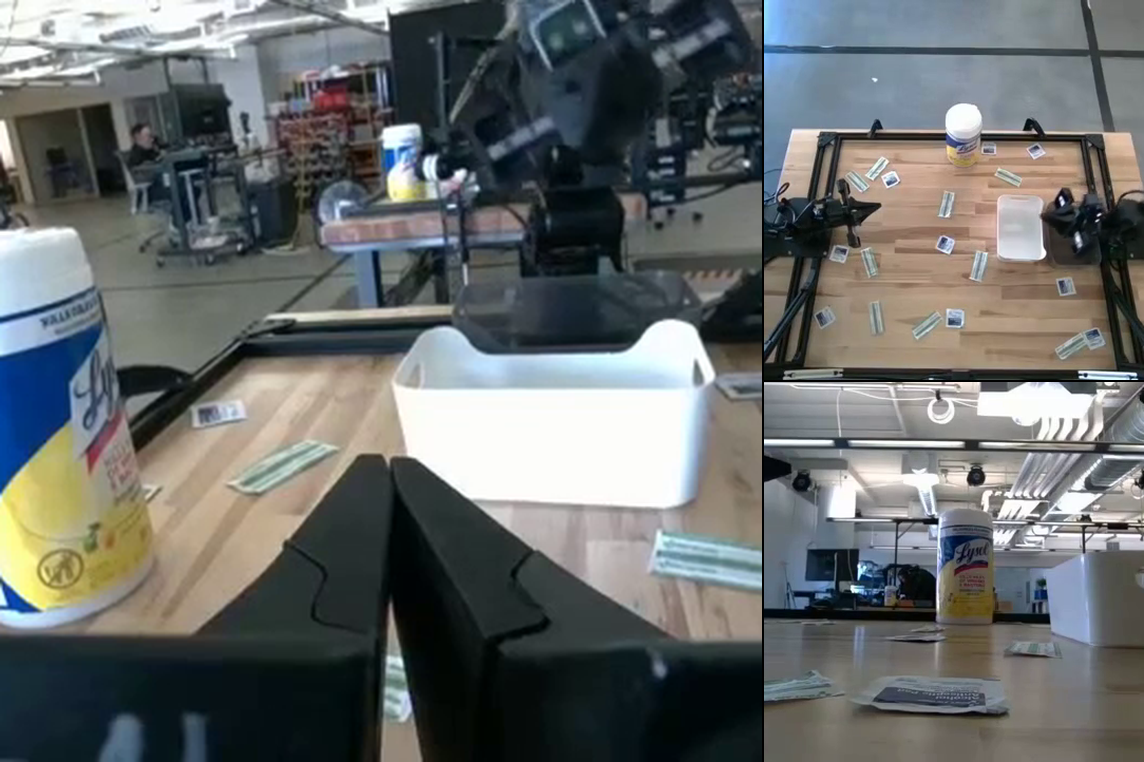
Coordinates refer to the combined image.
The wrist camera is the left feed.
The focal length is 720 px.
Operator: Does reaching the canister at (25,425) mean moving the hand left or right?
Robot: left
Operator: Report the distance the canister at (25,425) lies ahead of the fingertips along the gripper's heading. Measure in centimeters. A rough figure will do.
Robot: approx. 23 centimeters
